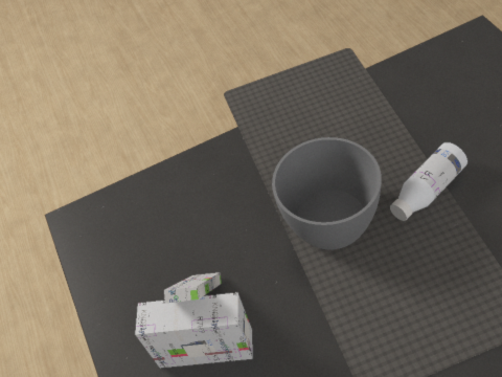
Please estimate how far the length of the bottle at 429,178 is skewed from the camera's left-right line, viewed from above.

About 45 degrees

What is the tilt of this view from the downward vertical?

About 38 degrees

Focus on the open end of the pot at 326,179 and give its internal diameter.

About 141 mm

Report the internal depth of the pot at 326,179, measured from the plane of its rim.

About 94 mm

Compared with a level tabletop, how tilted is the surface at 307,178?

About 74 degrees

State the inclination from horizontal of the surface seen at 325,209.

About 0 degrees

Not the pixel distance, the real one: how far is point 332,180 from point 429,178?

About 145 mm

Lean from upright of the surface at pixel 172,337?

About 0 degrees

